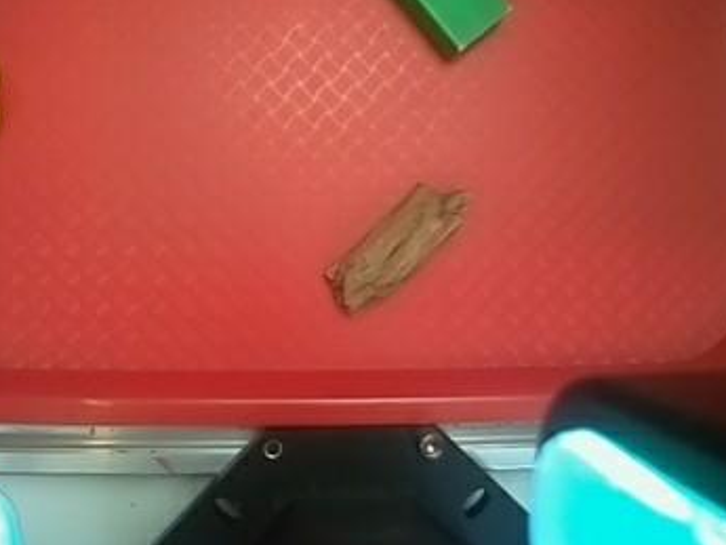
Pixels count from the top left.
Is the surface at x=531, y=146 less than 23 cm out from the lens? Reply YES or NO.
NO
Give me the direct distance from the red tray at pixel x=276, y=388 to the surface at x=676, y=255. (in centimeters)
18.4 cm
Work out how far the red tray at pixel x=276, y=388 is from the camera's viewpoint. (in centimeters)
28.5 cm
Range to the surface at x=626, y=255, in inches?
12.4 in
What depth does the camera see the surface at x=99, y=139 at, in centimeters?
28.2 cm
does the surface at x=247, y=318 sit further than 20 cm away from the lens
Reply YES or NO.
YES
